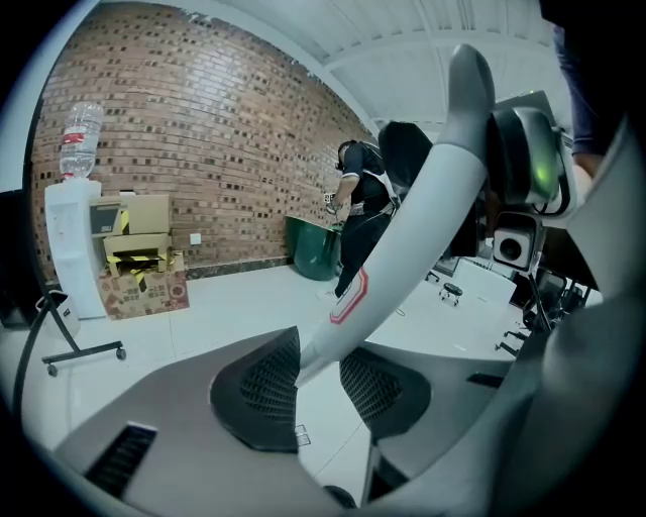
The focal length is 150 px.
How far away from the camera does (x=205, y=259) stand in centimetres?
120.8

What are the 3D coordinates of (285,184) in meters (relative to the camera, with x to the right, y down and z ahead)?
(-0.343, -0.742, 1.543)

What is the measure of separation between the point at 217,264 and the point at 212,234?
0.295 m

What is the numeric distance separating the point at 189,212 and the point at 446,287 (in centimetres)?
326.6

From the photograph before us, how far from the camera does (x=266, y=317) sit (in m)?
1.013

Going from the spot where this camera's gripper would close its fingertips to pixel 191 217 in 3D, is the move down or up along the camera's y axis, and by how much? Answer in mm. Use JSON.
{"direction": "up", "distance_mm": 341}

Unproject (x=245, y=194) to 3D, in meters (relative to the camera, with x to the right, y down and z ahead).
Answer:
(-0.659, -0.544, 1.287)

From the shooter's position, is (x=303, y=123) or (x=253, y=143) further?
(x=303, y=123)

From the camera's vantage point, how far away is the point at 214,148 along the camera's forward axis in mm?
936

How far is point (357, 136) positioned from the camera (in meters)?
2.073

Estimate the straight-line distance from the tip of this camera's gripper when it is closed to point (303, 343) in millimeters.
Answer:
924

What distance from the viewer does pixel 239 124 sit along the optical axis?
0.977 metres

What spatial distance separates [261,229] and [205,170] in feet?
2.555

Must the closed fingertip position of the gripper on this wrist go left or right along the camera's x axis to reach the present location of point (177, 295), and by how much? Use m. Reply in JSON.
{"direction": "left", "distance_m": 0.926}

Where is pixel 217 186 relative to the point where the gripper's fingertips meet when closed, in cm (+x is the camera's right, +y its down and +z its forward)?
(-83.6, -61.0, 96.9)

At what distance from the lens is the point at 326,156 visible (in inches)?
70.63

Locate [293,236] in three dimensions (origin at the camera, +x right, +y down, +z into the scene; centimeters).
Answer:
(-24.3, -16.7, 153.1)

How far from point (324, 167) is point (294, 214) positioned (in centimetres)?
76.6

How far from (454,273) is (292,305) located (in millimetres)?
4402

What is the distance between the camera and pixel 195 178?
0.927m

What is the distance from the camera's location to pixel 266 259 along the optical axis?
171.1cm

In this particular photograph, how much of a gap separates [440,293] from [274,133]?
3.137 m

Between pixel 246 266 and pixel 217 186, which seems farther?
pixel 246 266

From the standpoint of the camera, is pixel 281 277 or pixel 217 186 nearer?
pixel 217 186

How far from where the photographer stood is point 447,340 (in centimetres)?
102.7

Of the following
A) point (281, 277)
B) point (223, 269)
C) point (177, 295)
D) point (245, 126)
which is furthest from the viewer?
point (281, 277)

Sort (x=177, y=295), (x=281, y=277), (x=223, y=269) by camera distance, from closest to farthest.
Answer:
(x=177, y=295) → (x=223, y=269) → (x=281, y=277)
